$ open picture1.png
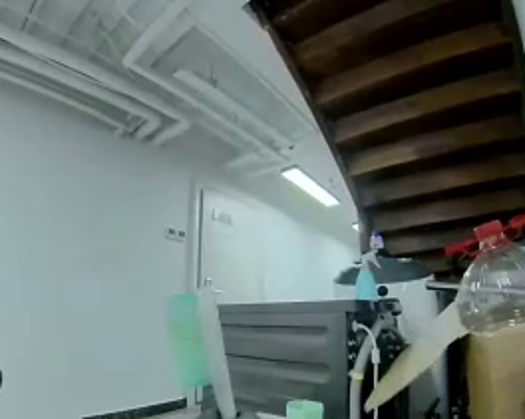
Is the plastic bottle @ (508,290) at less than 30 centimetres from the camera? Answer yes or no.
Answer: No.
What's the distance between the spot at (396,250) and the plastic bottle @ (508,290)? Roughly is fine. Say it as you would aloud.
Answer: One hundred eighty-eight centimetres.
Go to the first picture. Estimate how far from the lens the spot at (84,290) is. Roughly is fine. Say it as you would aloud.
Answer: One hundred sixty-nine centimetres.
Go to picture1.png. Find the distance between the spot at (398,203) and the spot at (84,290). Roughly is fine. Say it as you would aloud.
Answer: Two hundred twenty-nine centimetres.
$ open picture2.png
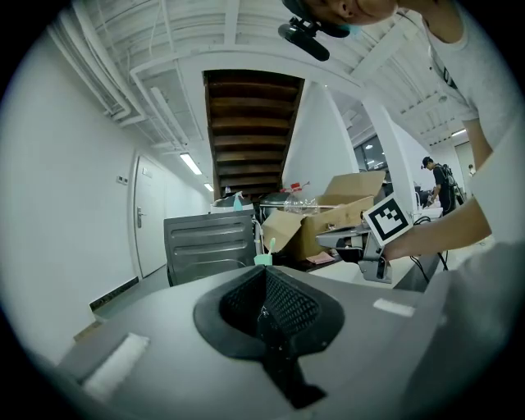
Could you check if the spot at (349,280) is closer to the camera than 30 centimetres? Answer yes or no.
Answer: No.
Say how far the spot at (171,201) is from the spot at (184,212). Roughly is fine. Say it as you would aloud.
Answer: Sixty-seven centimetres.
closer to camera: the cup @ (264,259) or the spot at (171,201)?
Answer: The cup @ (264,259).
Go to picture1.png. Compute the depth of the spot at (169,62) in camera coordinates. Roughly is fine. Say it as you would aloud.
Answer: Two hundred three centimetres.
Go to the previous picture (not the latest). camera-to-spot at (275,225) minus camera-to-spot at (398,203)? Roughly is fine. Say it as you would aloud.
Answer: One hundred thirty-six centimetres.
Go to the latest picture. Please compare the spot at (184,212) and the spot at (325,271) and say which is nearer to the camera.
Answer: The spot at (325,271).
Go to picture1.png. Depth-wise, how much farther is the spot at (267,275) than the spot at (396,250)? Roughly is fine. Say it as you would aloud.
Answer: Ninety-three centimetres.
